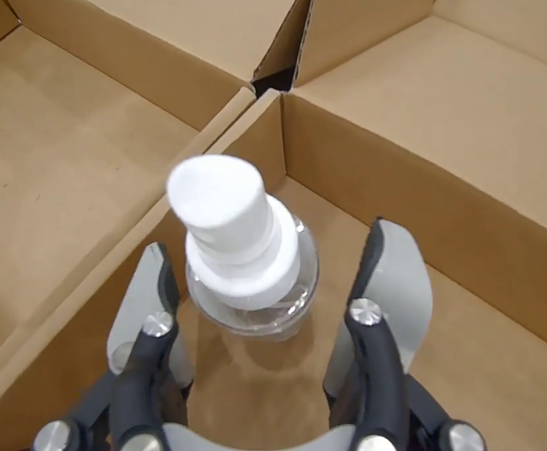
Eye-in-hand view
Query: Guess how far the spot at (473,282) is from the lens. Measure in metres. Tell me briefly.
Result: The spot at (473,282) appears at a camera distance of 0.17 m.
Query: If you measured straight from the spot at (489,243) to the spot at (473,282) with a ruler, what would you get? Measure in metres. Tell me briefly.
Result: The Euclidean distance from the spot at (489,243) to the spot at (473,282) measures 0.04 m.
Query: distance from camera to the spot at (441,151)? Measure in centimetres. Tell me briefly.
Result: The z-distance from the camera to the spot at (441,151) is 14 cm.
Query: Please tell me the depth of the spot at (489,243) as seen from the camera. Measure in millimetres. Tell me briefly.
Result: The spot at (489,243) lies at roughly 139 mm from the camera.
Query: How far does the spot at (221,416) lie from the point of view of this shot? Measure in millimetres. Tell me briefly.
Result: The spot at (221,416) sits 159 mm from the camera.
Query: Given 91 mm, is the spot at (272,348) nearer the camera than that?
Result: no
